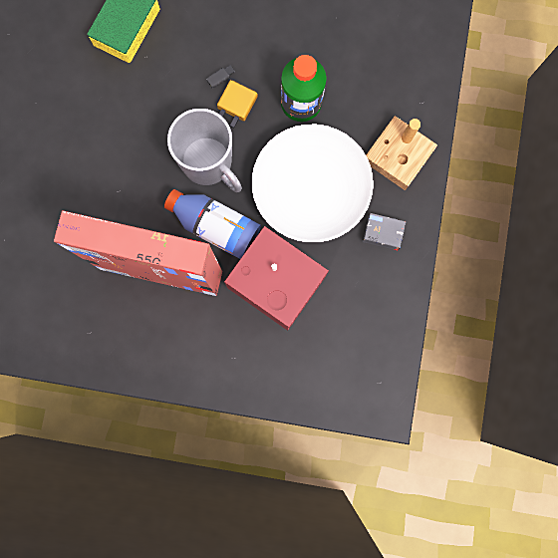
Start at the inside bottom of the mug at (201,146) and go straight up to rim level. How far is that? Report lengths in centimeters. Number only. 9
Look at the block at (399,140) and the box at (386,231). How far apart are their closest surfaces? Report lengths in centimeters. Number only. 5
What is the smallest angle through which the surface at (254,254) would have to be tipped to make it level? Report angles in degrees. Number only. 0
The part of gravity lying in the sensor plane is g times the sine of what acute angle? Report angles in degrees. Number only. 7
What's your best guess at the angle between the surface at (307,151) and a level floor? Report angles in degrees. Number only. 38
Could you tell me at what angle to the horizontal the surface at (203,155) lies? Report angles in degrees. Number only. 0
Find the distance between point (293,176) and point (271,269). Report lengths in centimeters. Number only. 16
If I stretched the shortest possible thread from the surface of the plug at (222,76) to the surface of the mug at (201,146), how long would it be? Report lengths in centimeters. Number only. 7
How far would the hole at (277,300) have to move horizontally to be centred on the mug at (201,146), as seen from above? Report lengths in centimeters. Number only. 23
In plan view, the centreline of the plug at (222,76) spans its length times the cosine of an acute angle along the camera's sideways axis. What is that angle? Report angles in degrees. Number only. 35
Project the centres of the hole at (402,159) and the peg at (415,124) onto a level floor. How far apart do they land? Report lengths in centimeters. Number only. 3
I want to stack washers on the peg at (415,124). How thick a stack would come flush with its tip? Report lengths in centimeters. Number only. 6
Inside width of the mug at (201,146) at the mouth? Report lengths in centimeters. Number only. 8
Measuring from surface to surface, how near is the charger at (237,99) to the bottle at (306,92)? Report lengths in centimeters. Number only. 3
